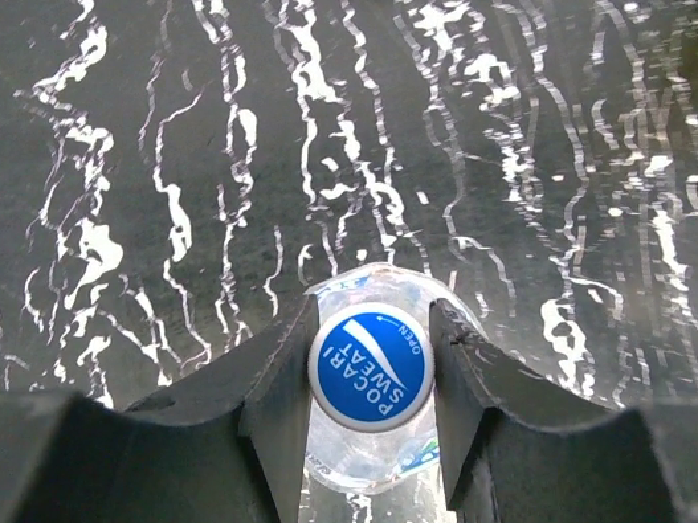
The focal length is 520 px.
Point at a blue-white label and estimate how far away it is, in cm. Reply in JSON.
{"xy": [370, 355], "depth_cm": 11.9}
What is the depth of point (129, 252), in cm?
34.2
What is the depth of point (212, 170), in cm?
35.7
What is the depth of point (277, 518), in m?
0.089
